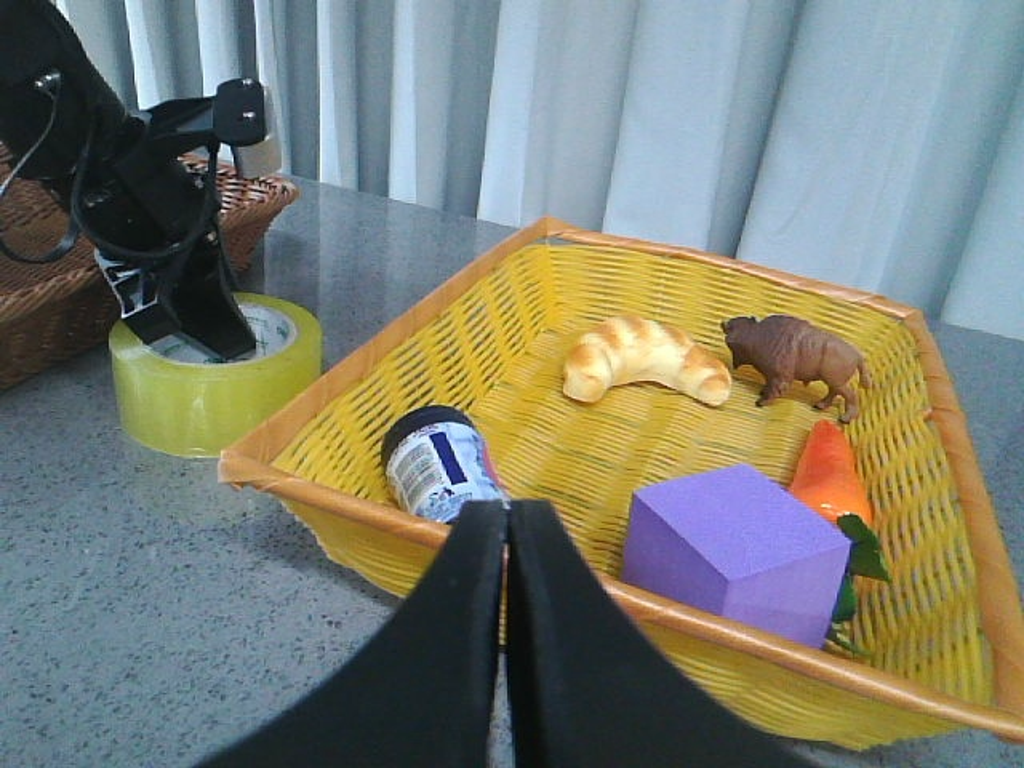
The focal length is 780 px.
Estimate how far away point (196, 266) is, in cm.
37.1
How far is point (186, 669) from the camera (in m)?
0.283
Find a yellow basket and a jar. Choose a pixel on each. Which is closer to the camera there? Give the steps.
Yellow basket: at (528, 288), depth ≈ 48.5 cm
Jar: at (440, 464), depth ≈ 30.9 cm
Depths: 30.9 < 48.5
Closer to the camera: jar
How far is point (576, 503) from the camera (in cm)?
36.7
